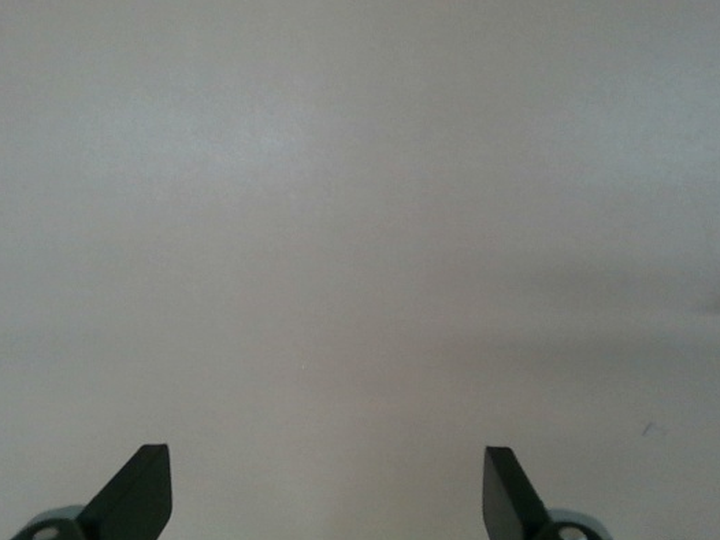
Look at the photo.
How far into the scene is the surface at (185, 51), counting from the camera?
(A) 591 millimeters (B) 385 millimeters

A

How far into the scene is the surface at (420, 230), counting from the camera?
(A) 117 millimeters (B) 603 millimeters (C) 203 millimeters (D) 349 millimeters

B

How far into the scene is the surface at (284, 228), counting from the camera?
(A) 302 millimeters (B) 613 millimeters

B

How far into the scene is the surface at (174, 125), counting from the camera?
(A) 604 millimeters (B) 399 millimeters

A

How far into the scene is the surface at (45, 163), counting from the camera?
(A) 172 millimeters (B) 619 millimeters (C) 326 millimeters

B

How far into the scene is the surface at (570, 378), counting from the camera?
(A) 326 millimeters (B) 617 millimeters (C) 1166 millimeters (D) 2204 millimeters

B

